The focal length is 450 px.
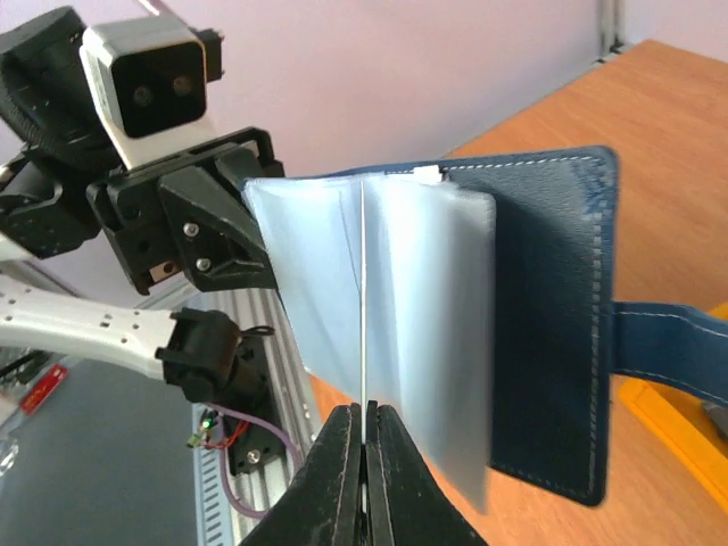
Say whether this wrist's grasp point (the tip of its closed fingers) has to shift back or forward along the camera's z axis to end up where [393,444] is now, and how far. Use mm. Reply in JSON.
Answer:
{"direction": "back", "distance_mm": 22}

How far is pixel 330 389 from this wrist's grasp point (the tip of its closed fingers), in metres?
0.46

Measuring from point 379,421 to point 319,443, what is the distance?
1.5 centimetres

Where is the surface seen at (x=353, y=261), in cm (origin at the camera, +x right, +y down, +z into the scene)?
(-0.2, -0.3, 13.6)

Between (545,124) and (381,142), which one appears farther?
(381,142)

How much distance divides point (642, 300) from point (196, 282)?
1.423 ft

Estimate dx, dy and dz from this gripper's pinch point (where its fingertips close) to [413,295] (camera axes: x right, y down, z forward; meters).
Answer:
(0.014, -0.027, 0.026)

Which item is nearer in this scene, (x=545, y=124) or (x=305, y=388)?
(x=305, y=388)

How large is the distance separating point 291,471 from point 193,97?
40.9 cm

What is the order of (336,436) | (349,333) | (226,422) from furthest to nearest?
(226,422) > (349,333) > (336,436)

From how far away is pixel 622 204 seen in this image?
53.1 cm

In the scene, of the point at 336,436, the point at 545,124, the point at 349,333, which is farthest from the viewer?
the point at 545,124

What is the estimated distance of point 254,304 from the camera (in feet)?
2.25

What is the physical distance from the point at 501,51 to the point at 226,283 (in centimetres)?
68.7

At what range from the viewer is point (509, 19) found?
694 mm

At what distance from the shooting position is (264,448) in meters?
0.51

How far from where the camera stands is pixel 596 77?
2.285 ft

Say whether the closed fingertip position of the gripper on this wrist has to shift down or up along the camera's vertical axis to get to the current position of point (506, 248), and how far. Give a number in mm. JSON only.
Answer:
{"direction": "up", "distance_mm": 39}

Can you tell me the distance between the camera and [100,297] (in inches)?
30.31

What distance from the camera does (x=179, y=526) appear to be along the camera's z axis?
0.50 meters

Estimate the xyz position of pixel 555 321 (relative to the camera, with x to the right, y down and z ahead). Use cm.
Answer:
(5.1, 1.3, 11.6)

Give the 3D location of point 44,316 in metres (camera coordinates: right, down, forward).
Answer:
(-0.320, 0.048, 0.448)

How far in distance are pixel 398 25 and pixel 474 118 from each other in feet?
0.72

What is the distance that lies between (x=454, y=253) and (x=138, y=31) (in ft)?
0.54

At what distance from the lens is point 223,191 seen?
20.7cm

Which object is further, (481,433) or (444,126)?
(444,126)

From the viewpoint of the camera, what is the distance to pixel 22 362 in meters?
0.85
